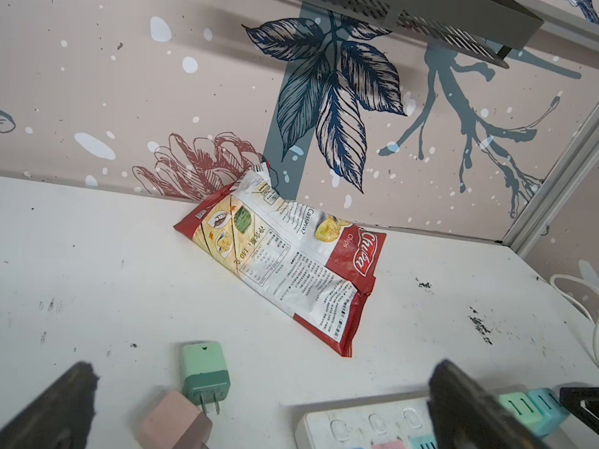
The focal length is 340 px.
Pushing the white power strip in a straight line until it touches the green plug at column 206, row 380: which way does the white power strip travel in the camera's view, right or left?
=> left
Drag the green plug horizontally toward the nearest side edge of the frame. Which of its sides is at the back, left or right?
=> right
